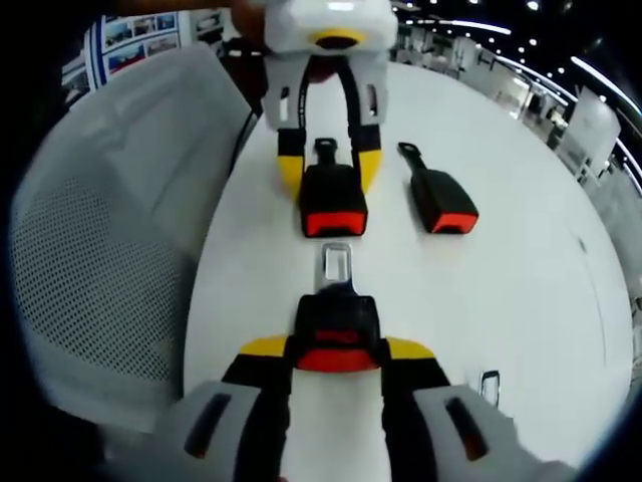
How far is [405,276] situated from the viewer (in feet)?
0.507

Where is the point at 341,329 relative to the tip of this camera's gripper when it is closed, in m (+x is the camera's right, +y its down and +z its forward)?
(0.004, -0.017, -0.018)

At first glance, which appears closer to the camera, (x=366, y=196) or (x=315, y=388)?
(x=315, y=388)

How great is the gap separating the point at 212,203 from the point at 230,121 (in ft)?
0.464

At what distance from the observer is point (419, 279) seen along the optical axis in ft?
0.503

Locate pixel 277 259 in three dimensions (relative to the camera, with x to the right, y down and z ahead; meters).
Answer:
(-0.039, 0.010, 0.162)

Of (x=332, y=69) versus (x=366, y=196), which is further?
(x=366, y=196)

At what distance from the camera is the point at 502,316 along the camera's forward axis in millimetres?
132

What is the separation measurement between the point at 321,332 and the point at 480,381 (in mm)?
133

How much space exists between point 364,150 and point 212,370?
201 mm

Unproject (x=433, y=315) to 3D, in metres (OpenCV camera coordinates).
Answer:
(0.079, 0.051, 0.137)

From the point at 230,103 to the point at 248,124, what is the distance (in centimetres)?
5.2

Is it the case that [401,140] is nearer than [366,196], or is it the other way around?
[366,196]

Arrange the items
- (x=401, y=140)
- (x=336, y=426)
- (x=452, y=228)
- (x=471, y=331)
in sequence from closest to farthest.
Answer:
(x=336, y=426) < (x=471, y=331) < (x=452, y=228) < (x=401, y=140)

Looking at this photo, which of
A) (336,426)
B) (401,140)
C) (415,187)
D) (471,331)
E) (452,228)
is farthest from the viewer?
(401,140)

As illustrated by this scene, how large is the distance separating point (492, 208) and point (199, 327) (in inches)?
12.83

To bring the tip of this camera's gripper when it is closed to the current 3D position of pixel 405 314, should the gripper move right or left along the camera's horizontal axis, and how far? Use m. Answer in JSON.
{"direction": "right", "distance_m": 0.052}

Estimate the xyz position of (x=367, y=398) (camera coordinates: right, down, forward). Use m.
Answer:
(0.026, 0.096, 0.108)

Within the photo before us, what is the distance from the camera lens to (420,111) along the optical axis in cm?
35.7

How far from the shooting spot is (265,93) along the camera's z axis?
124 millimetres

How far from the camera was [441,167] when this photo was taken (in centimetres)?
23.9

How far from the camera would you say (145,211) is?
127 mm

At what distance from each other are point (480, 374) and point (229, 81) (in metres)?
0.481

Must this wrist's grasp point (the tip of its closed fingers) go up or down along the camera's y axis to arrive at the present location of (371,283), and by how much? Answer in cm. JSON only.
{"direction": "up", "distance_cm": 3.5}

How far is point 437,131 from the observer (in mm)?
306

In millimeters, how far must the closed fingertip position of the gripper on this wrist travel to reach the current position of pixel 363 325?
29

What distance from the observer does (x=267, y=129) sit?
28.4 centimetres
